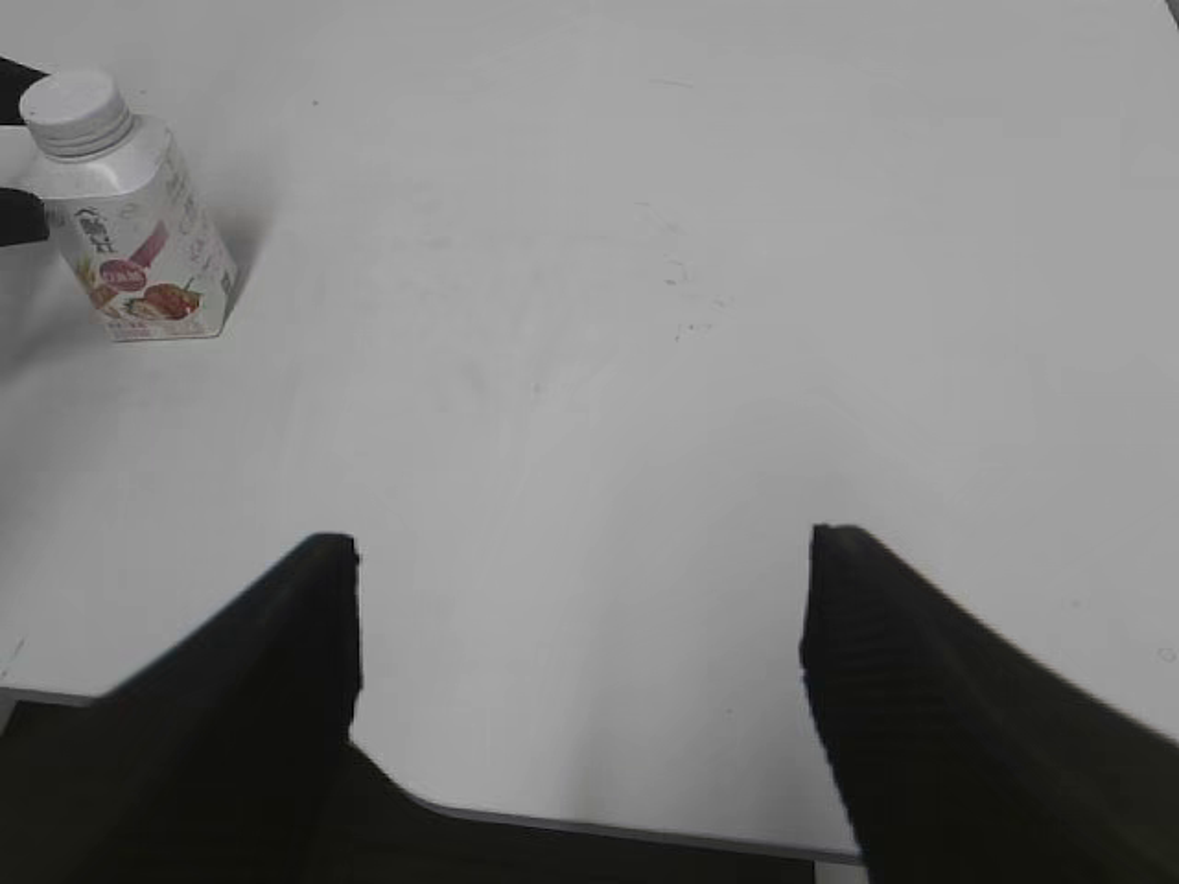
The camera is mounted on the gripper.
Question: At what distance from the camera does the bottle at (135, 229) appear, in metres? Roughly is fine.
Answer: 0.38 metres

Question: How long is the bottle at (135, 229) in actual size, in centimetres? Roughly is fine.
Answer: 12 centimetres

